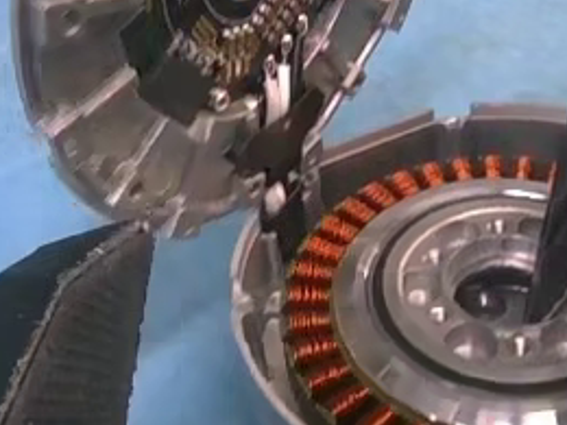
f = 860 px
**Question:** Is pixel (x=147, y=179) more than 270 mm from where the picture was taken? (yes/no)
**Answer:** no

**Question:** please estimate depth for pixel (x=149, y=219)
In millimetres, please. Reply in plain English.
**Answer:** Roughly 137 mm from the viewpoint.

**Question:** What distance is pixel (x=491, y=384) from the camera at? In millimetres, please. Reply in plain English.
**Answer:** Maybe 135 mm.

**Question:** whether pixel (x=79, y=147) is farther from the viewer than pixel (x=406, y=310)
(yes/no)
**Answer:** no

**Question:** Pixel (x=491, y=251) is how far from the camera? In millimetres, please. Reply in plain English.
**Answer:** 155 mm.

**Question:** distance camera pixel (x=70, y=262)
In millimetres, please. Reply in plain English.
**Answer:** 84 mm or so.

